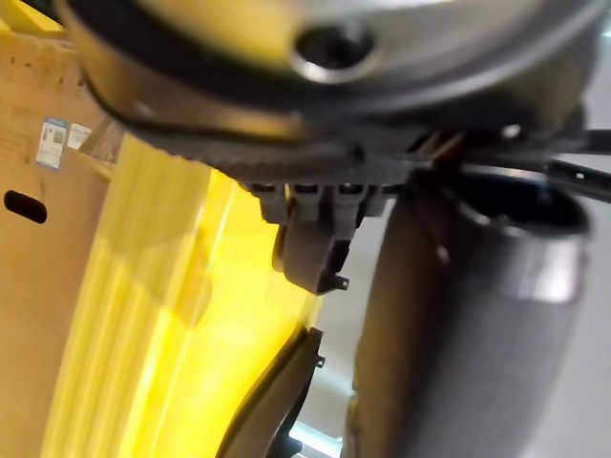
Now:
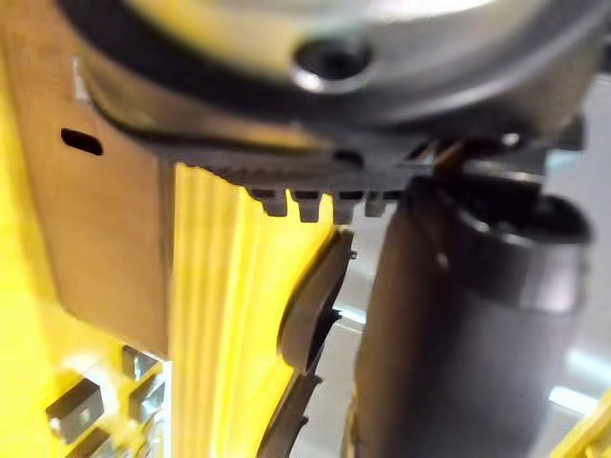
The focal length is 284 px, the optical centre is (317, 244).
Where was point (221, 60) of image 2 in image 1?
moved
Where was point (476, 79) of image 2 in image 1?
moved
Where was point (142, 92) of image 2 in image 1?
moved
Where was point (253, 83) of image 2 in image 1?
moved
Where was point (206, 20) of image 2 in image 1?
moved
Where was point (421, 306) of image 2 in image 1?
on the gripper
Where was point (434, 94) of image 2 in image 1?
moved
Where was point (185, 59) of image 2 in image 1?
on the gripper
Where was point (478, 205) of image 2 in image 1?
on the gripper
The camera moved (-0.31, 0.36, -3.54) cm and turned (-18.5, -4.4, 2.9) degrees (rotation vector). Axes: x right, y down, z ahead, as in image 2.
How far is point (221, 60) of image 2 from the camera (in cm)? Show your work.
Match in image 1: it moved, so can't triangulate
Estimated depth ≈ 4.5 cm
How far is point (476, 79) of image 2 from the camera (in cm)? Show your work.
Match in image 1: it moved, so can't triangulate
Estimated depth ≈ 4.3 cm
